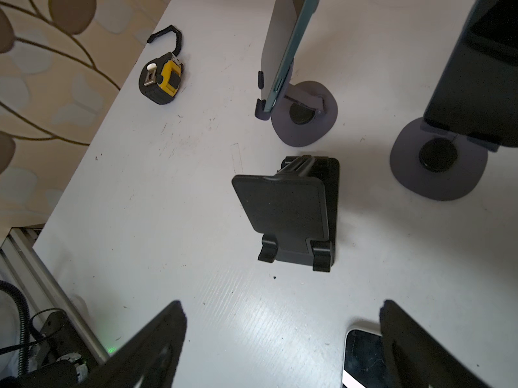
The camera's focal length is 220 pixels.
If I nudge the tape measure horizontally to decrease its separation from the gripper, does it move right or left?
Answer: right
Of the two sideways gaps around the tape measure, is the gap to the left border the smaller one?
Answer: yes
